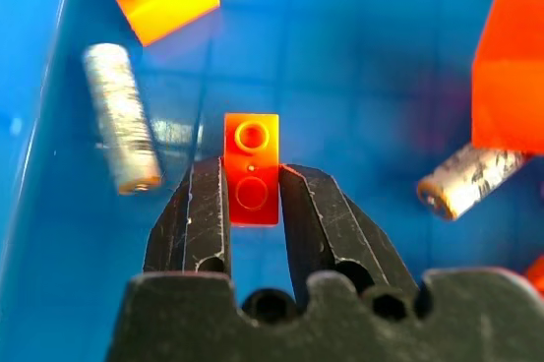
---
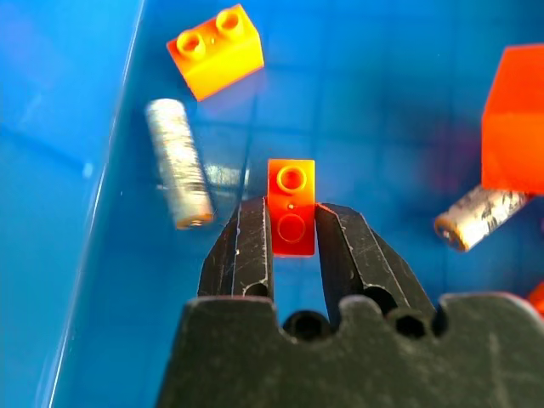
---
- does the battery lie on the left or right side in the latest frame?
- Left
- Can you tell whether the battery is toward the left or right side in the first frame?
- Left
